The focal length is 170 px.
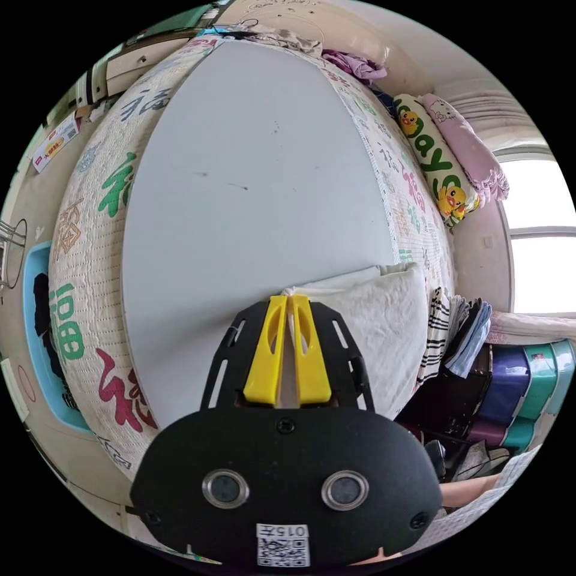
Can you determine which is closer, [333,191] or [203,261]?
[203,261]

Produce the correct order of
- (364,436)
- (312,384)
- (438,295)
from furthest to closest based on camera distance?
(438,295) → (312,384) → (364,436)

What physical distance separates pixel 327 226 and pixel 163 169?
0.737 ft

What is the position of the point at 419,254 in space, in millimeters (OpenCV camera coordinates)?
(416, -128, 436)

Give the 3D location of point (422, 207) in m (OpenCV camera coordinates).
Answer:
(0.564, -0.368, 0.524)

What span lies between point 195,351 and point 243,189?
0.18m

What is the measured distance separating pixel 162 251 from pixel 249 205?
10.6 centimetres

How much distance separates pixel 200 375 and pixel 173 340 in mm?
45

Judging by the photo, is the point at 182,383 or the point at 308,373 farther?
the point at 182,383

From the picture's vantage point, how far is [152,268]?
12.5cm

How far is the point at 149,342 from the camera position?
12.1 cm

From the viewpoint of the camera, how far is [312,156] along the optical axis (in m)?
0.22

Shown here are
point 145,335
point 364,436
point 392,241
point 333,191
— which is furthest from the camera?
point 392,241

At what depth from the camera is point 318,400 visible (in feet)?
0.20

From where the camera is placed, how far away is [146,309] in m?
0.12

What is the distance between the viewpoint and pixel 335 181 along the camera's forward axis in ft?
0.79

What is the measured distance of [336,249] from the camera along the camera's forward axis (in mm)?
232

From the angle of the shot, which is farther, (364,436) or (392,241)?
(392,241)

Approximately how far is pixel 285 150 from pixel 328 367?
276 millimetres

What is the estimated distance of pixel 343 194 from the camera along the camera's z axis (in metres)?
0.25

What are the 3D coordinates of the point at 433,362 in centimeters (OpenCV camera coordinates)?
(57.7, 27.2, 49.5)

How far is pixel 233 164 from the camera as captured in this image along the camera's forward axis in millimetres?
162

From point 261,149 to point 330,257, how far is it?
0.18m
